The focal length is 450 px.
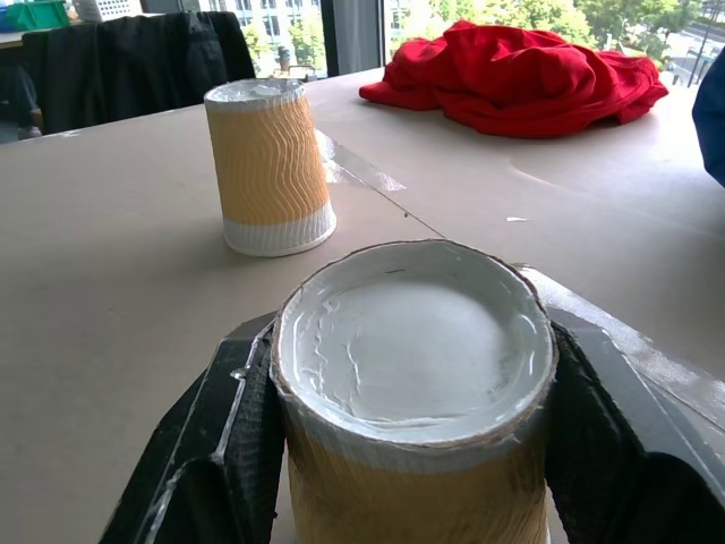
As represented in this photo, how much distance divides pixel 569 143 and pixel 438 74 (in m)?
0.149

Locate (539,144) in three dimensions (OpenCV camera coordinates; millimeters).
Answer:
(153, -109, 372)

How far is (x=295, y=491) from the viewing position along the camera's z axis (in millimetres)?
87

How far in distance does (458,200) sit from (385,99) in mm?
238

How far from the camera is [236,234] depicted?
0.254 m

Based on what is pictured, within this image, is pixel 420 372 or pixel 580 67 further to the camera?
pixel 580 67

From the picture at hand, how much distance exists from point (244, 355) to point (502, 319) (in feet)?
0.153

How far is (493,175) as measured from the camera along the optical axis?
0.330 meters

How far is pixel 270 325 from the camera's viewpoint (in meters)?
0.089

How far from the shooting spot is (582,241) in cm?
24.8

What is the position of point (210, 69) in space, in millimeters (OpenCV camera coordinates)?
(-308, -433, 937)

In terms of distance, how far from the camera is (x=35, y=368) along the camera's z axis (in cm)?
19.7

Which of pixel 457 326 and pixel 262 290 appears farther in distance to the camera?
pixel 262 290

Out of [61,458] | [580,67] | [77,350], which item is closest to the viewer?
[61,458]

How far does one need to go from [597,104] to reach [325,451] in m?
0.402

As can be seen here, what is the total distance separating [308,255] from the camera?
256mm

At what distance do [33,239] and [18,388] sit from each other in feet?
0.484

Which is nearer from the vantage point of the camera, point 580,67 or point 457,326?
point 457,326

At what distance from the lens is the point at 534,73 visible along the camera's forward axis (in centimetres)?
37.3

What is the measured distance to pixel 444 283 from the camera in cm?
9.1

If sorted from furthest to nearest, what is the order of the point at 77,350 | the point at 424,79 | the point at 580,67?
the point at 424,79
the point at 580,67
the point at 77,350

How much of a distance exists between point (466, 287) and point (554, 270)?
16.1cm

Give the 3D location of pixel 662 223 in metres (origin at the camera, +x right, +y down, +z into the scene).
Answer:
(0.177, -0.030, 0.257)
